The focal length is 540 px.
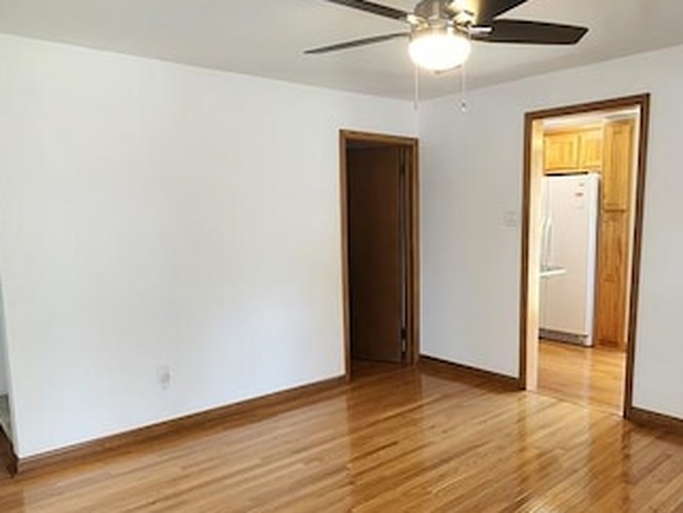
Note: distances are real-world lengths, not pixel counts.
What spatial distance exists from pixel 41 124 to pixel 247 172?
1174 millimetres

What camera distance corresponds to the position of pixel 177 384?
3.72m

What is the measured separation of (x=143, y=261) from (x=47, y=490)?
4.35ft

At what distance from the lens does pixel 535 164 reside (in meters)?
3.93

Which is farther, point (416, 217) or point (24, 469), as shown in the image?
point (416, 217)

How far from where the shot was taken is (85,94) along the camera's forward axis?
11.0 ft

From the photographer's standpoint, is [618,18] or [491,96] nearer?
[618,18]

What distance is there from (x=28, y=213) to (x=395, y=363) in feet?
10.1

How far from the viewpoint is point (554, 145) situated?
5.66m

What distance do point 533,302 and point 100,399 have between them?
9.82 feet

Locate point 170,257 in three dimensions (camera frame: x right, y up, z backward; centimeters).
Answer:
(-102, -2, -367)

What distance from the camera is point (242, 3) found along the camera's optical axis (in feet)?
8.49

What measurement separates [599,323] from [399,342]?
7.12 ft

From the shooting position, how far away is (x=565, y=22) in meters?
2.67

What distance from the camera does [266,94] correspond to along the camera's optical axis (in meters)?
3.99

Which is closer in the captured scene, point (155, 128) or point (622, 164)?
point (155, 128)

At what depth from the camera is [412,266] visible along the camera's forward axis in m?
4.87

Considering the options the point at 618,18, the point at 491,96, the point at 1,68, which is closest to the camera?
the point at 618,18

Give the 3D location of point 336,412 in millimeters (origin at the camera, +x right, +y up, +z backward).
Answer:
(7, -1115, -3868)

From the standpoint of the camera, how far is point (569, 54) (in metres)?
3.18

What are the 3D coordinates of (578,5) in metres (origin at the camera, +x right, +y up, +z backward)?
(1.12, 1.16, -2.43)

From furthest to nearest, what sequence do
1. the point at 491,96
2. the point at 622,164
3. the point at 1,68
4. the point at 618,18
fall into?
the point at 622,164
the point at 491,96
the point at 1,68
the point at 618,18

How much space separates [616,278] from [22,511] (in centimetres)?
503
